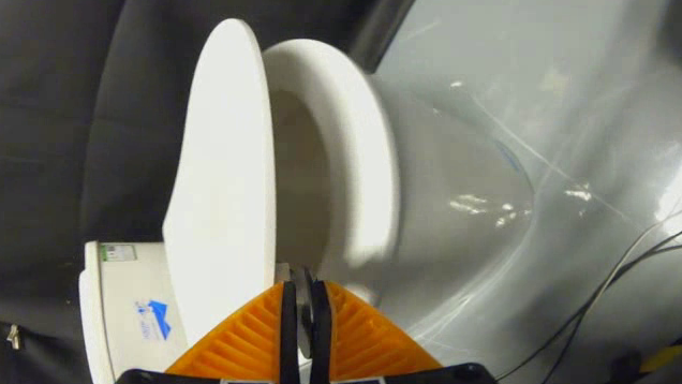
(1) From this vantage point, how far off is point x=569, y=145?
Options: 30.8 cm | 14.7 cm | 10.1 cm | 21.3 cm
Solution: 30.8 cm
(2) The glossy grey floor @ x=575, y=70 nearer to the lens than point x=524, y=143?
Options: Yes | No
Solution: Yes
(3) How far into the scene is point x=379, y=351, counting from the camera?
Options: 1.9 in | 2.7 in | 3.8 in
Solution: 3.8 in
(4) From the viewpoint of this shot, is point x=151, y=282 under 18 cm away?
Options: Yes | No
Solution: No
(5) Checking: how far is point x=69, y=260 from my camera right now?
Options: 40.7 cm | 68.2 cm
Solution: 68.2 cm
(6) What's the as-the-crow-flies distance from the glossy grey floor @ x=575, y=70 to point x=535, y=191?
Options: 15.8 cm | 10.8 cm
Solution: 15.8 cm
